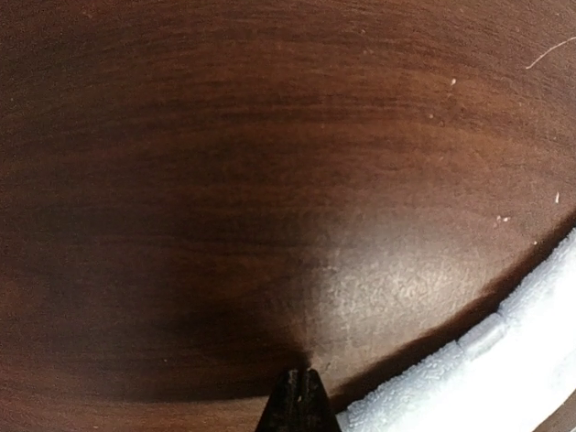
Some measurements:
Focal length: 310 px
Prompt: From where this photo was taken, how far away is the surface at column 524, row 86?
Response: 79 mm

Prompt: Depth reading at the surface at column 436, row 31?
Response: 71 mm

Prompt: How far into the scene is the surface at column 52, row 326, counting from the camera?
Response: 76 mm

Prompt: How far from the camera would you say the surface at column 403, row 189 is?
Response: 81 mm

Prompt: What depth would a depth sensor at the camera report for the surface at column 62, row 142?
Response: 65 mm

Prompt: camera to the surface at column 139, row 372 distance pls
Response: 84 mm

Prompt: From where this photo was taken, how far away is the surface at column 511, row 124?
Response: 82 mm

